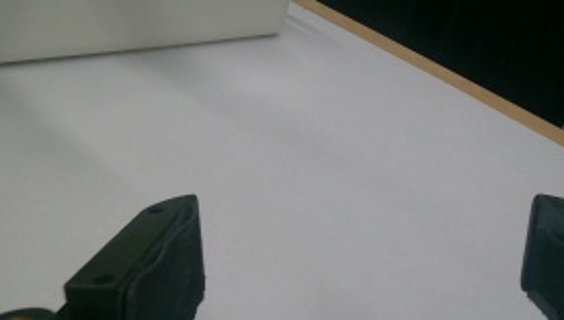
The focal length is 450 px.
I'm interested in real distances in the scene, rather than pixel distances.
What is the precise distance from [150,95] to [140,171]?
0.274 ft

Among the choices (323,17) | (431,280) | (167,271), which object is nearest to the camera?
(167,271)

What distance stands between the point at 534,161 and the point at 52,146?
13.39 inches

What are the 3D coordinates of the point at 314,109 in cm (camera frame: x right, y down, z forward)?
(2.6, -3.8, 34.3)

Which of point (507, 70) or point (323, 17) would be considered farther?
point (507, 70)

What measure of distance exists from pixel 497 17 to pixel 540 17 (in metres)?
0.144

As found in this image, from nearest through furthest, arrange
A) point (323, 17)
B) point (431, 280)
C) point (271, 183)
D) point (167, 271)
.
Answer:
point (167, 271), point (431, 280), point (271, 183), point (323, 17)

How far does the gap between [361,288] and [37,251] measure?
0.469 feet

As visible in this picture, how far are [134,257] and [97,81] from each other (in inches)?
10.66

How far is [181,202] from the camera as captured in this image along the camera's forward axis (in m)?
0.094

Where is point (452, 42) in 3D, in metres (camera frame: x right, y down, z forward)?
(0.585, -0.404, 1.508)

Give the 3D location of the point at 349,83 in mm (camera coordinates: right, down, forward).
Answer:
(61, -68, 398)

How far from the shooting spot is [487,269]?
9.15 inches

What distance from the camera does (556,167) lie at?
13.51 inches

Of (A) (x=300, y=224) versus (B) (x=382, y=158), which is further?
(B) (x=382, y=158)

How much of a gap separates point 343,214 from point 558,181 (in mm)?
194

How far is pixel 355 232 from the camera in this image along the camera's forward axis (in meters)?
0.239

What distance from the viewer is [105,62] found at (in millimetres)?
339

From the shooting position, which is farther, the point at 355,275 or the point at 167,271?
the point at 355,275

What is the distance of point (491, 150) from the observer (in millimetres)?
344

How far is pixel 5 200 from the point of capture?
0.215m

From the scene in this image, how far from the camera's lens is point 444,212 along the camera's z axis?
0.880 ft

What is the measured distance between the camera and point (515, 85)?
5.380ft
